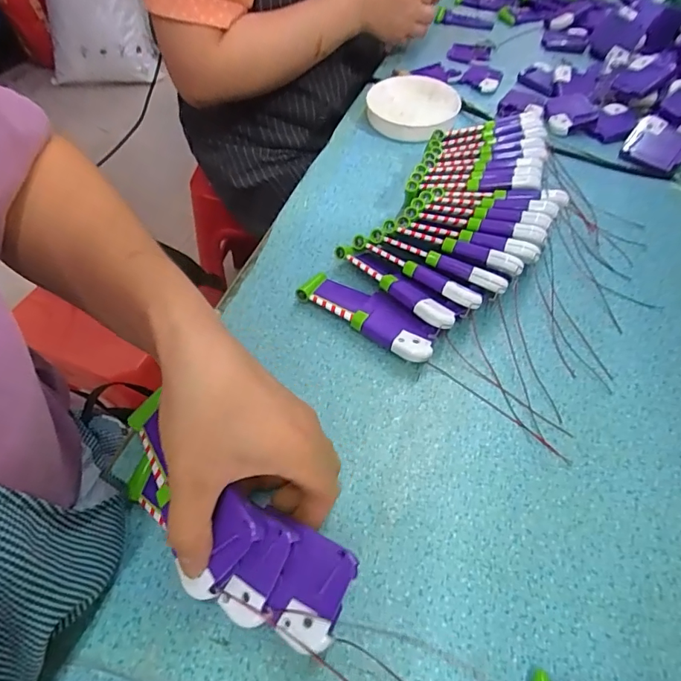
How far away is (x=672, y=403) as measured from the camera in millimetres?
339

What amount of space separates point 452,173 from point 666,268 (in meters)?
0.216

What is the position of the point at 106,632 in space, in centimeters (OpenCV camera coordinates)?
(-12.8, 16.0, 25.0)

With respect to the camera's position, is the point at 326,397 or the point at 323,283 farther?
the point at 323,283

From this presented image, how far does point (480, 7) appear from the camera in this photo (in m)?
0.791

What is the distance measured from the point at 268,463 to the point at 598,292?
0.335m

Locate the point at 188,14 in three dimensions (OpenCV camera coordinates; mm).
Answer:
(-170, -365, 523)

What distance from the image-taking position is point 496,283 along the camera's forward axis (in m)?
0.357

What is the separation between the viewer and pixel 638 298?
0.401 m

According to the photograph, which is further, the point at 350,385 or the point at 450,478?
the point at 350,385

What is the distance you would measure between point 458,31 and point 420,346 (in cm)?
66.4

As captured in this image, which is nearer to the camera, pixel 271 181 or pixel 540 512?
pixel 540 512

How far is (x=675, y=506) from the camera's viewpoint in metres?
0.294

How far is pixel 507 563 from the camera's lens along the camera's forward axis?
27.2 cm

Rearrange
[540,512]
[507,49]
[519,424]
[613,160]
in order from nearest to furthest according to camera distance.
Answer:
[540,512], [519,424], [613,160], [507,49]

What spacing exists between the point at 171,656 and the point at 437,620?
14.5cm

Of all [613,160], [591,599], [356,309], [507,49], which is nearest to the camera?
[591,599]

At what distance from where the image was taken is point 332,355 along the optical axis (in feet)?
1.193

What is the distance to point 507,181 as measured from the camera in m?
0.421

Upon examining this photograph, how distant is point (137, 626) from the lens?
252 mm

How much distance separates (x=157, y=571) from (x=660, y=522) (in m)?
0.311

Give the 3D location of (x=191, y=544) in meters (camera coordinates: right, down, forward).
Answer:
(-0.072, 0.098, 0.220)

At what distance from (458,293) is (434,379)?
0.228ft
